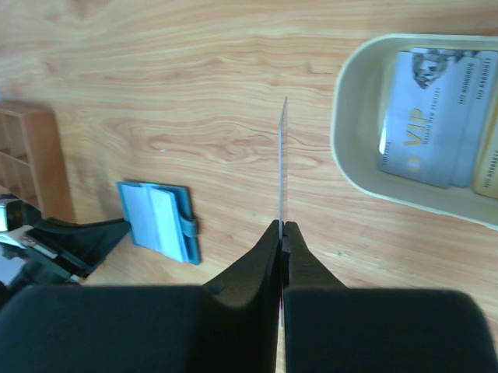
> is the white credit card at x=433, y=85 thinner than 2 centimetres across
No.
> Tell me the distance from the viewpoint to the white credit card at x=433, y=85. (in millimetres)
219 millimetres.
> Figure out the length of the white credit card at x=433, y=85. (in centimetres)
8.7 centimetres.
